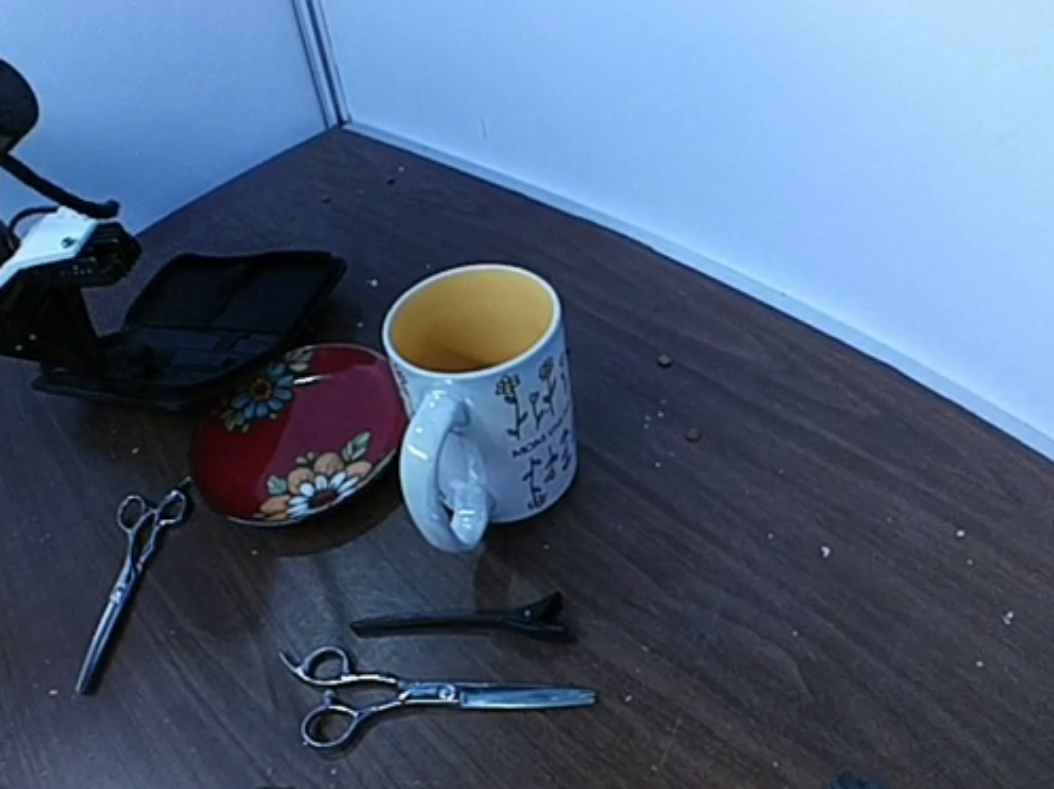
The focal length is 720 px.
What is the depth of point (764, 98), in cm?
44.0
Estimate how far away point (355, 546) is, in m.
0.406
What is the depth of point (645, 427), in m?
0.447
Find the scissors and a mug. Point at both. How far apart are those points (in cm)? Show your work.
Scissors: at (334, 726), depth ~ 33.4 cm
Mug: at (473, 340), depth ~ 38.6 cm
Gap in the image plane ~ 21.0 cm
Depth gap = 38.6 - 33.4 = 5.2 cm
Distance = sqrt(gap in the image plane**2 + depth gap**2) = sqrt(21.0**2 + 5.2**2) = 21.6 cm
